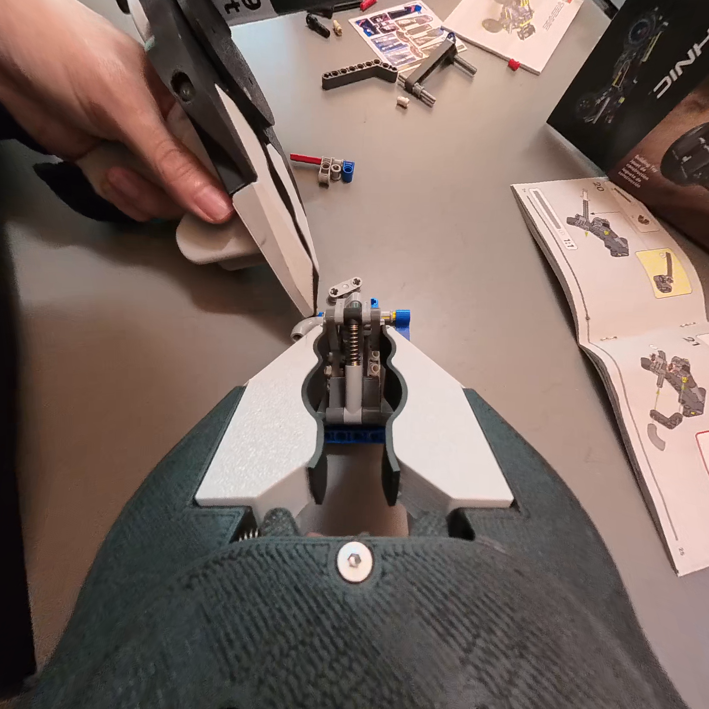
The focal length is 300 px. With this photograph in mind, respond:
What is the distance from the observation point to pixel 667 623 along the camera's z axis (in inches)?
6.11

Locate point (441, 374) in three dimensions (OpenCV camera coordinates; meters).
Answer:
(0.029, 0.007, 0.099)

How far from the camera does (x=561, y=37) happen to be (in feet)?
0.955

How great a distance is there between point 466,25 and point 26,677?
54.4 cm

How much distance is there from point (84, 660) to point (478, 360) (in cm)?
19.3

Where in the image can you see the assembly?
(345, 287)

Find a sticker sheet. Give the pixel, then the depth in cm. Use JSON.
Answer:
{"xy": [399, 34], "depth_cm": 27.7}

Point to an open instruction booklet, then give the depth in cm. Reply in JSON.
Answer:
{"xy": [613, 326], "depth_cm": 20.1}

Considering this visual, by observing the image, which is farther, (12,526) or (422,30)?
(422,30)

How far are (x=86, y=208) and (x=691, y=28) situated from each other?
367 mm

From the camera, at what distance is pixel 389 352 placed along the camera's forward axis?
116mm

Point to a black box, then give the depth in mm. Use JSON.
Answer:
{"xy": [652, 96], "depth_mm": 198}

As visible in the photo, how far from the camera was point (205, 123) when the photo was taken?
11.6 cm

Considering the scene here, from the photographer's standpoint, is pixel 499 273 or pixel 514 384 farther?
pixel 499 273

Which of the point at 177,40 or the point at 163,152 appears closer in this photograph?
the point at 177,40

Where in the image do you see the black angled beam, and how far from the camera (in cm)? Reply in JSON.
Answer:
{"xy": [360, 72], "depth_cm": 24.9}

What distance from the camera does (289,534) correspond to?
5.6cm

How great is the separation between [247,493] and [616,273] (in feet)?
0.865

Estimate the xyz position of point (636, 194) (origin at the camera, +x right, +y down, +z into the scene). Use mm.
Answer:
(224, -127, 236)

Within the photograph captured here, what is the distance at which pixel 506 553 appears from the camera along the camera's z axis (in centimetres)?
5.4

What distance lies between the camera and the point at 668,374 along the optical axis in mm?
185

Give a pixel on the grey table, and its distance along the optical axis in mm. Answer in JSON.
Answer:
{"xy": [115, 364], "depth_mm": 170}

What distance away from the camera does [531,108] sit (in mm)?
263
